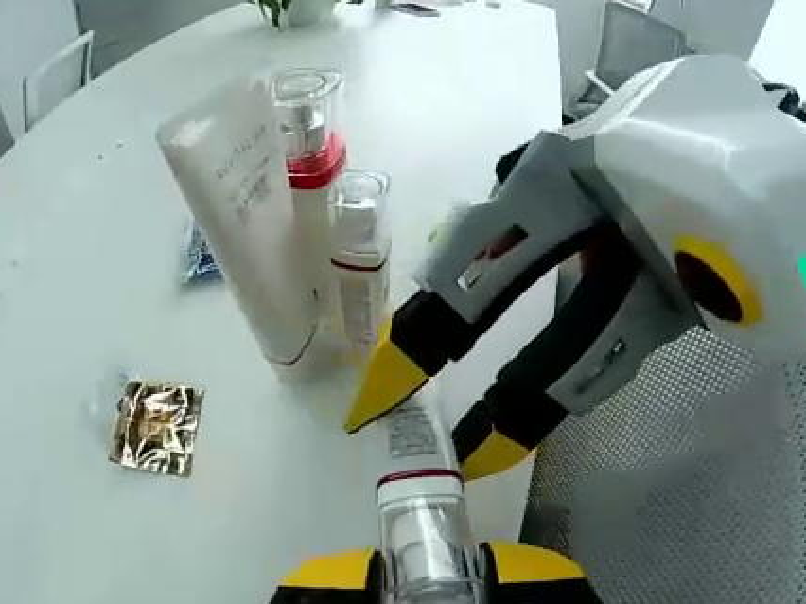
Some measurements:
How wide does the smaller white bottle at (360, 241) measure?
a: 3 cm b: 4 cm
a: 3 cm
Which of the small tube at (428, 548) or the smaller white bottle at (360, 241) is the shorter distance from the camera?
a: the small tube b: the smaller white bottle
a: the small tube
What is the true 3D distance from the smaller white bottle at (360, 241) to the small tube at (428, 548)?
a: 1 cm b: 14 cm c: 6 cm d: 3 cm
b: 14 cm
